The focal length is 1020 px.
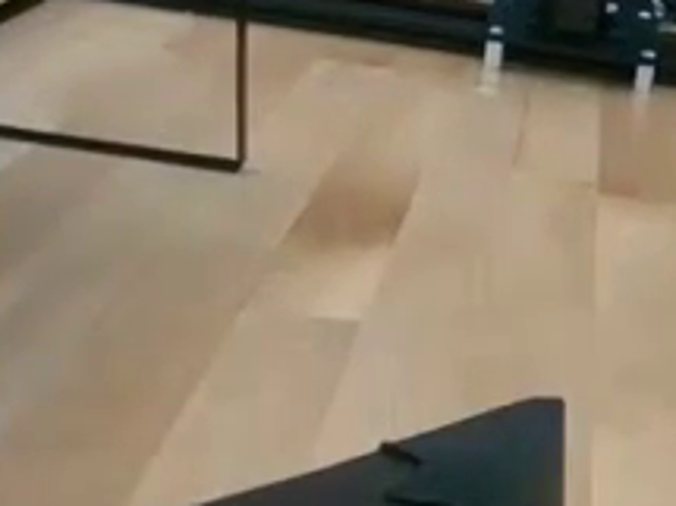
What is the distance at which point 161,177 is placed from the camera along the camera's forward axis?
51.4cm

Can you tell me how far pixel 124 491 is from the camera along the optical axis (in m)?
0.318

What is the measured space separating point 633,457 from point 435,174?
0.236 meters

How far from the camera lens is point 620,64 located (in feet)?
2.226

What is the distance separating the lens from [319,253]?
0.457 metres

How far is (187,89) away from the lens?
619mm

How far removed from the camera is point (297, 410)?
356 millimetres

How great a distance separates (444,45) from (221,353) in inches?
16.01

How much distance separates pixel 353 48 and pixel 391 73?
0.175ft

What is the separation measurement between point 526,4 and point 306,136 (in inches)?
8.05

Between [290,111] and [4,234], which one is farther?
[290,111]

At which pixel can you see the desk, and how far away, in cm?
(592, 300), 43.2 cm

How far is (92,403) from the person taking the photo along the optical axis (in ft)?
1.165

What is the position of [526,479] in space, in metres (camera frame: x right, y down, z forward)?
(0.015, 0.018, 0.080)

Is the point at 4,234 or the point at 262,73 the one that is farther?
the point at 262,73

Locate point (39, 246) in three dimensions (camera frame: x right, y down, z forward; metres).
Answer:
(-0.116, -0.002, 0.447)

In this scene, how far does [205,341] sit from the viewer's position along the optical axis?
0.392 metres

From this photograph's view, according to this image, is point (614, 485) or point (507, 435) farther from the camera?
point (614, 485)
